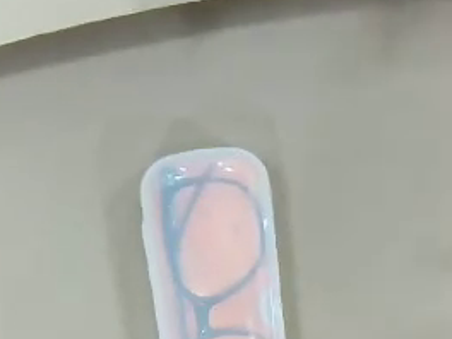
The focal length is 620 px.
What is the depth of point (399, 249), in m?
0.319
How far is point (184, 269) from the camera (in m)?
0.302
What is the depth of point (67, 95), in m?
0.286
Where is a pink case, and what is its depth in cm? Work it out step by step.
Position in the image: (220, 309)
Opposite edges: (157, 316), (281, 303)
Size in pixels = √((281 − 157)² + (316 − 303)²) = 125 px
Real size ≈ 6.2 cm
Depth = focal length × real size ÷ size in pixels = 620 × 6.2 ÷ 125 = 30.8 cm
